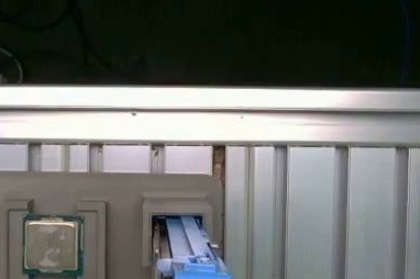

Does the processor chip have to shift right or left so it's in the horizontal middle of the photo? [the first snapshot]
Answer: right
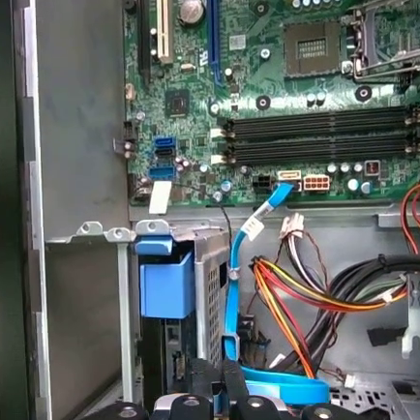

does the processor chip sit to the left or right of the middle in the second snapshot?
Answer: right
